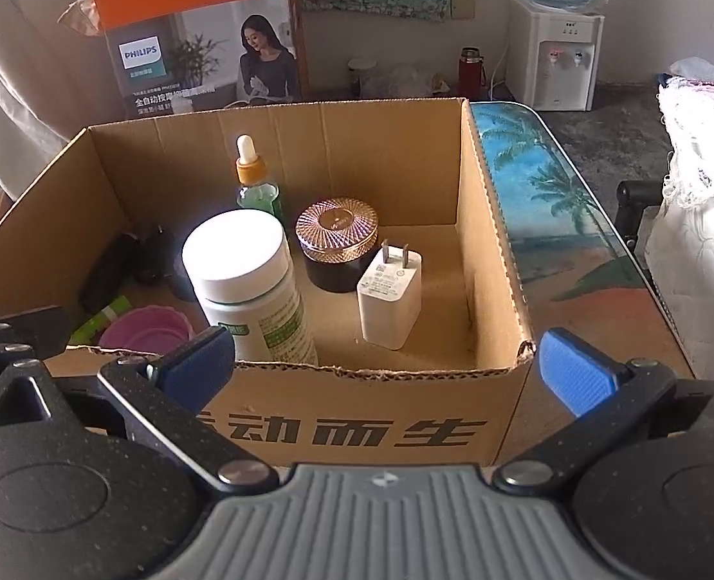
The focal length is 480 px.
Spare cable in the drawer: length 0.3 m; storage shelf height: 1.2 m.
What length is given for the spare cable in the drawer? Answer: The spare cable's length is given as 0.3 m.
Let me check the distance from the white pill bottle at [249, 285] to the copper lid at [339, 238]. (Unit: centimetres) Answer: Around 11.8 cm
What depth does the camera see the white pill bottle at [249, 285] at in centimetres? Answer: Around 21.8 cm
The surface at [554, 345] or the white charger plug at [389, 299], farther from camera? Answer: The white charger plug at [389, 299]
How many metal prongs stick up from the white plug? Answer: There are two metal prongs on the plug.
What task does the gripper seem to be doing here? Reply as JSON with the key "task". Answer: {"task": "picking items out of a cardboard box or placing them into it"}
Depth estimate for the open cardboard box at [498, 238], please. (Unit: centimetres) Answer: Around 20.8 cm
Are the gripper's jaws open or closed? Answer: The gripper is open, with its two blue pads held wide apart.
